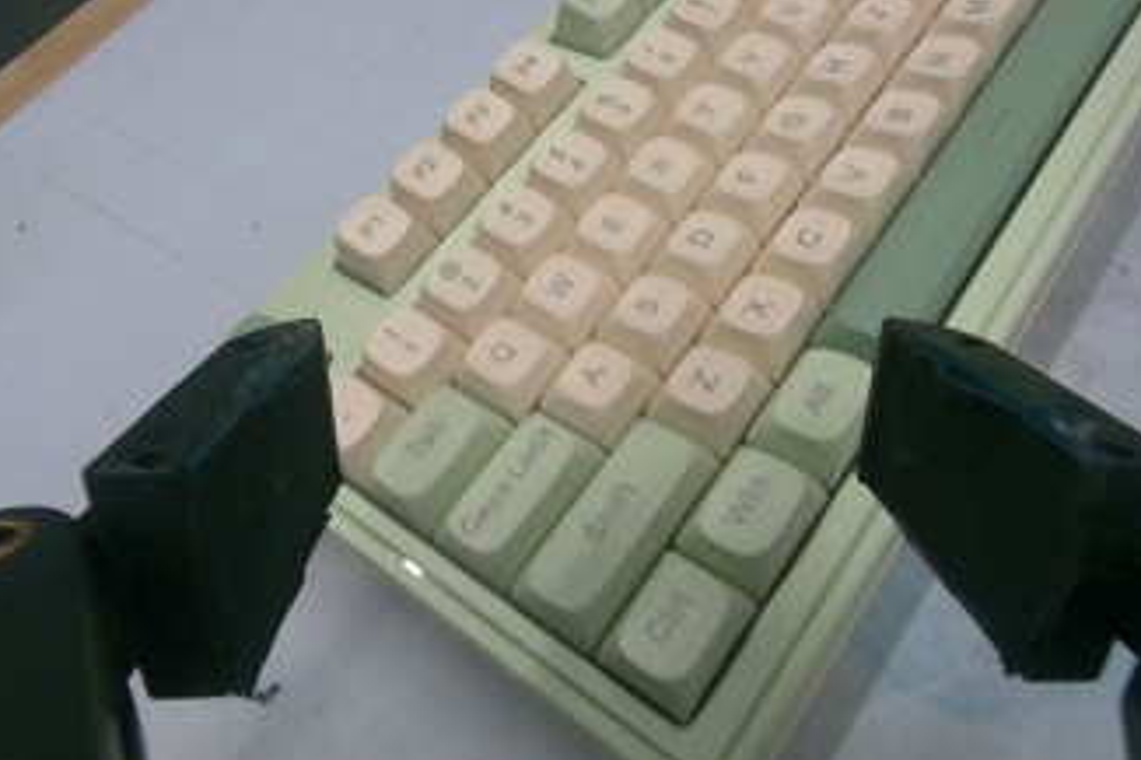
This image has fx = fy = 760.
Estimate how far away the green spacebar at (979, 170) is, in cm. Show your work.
Actual size ~ 1.7 cm
Endpoints: (944, 147), (1017, 196)
Apparent size = sqrt((1017 - 944)**2 + (196 - 147)**2) = 88 px
Depth = focal length * actual size / apparent size = 760 * 1.7 / 88 = 14.7 cm
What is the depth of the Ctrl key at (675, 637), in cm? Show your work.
Actual size ~ 2.1 cm
Endpoints: (639, 692), (715, 579)
Apparent size = sqrt((715 - 639)**2 + (692 - 579)**2) = 136 px
Depth = focal length * actual size / apparent size = 760 * 2.1 / 136 = 11.7 cm
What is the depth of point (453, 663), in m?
0.155
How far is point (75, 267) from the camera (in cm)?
25.5
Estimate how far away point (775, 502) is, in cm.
12.5
